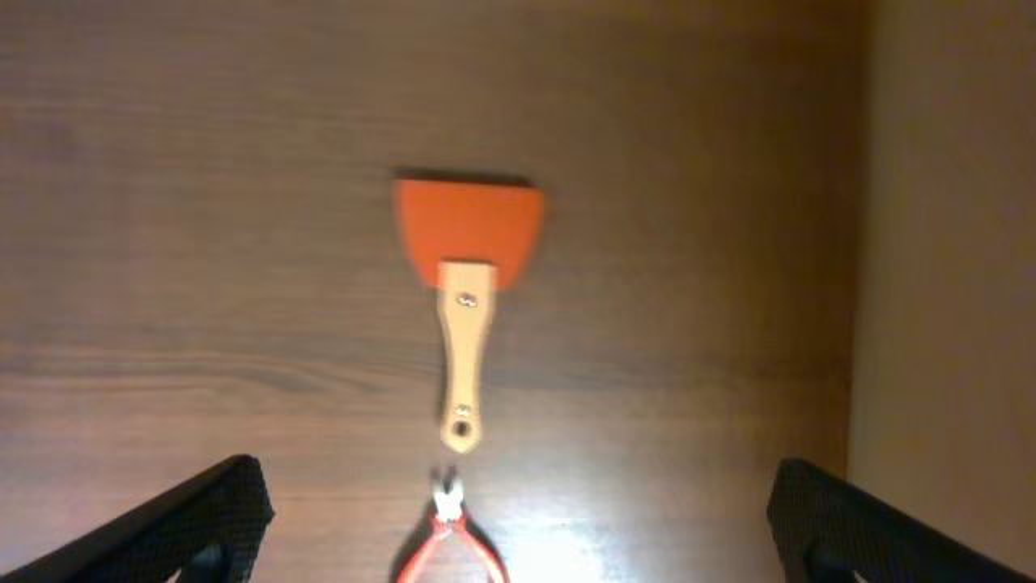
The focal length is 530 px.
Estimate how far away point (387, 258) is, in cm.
36.1
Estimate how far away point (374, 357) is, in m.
0.36
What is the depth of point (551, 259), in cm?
38.1
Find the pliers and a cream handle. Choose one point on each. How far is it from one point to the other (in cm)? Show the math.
Pliers: at (447, 517), depth: about 36.2 cm
Cream handle: at (465, 280), depth: about 35.3 cm
Gap in the image plane: about 16.4 cm
Depth gap = 36.2 - 35.3 = 0.9 cm
Total distance = sqrt(gap in the image plane^2 + depth gap^2) = sqrt(16.4^2 + 0.9^2) = 16.4 cm
